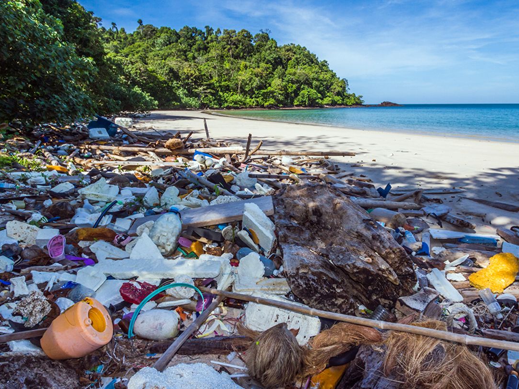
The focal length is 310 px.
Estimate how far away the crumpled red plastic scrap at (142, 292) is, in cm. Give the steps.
Endpoints: (121, 296), (158, 286)
True size ≈ 33.2 cm
Apparent size = √((158 − 121)² + (296 − 286)²) = 38 px
Distance = focal length × true size / apparent size = 310 × 33.2 / 38 = 270.8 cm
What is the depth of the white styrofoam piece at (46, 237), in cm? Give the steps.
Endpoints: (37, 245), (56, 228)
True size ≈ 28.2 cm
Apparent size = √((56 − 37)² + (245 − 228)²) = 25 px
Distance = focal length × true size / apparent size = 310 × 28.2 / 25 = 349.7 cm
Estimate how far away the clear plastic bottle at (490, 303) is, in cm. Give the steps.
Endpoints: (482, 289), (500, 318)
True size ≈ 32.9 cm
Apparent size = √((500 − 482)² + (318 − 289)²) = 34 px
Distance = focal length × true size / apparent size = 310 × 32.9 / 34 = 300.0 cm
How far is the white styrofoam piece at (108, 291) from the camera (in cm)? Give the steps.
Endpoints: (94, 298), (127, 280)
True size ≈ 32.5 cm
Apparent size = √((127 − 94)² + (298 − 280)²) = 38 px
Distance = focal length × true size / apparent size = 310 × 32.5 / 38 = 265.1 cm
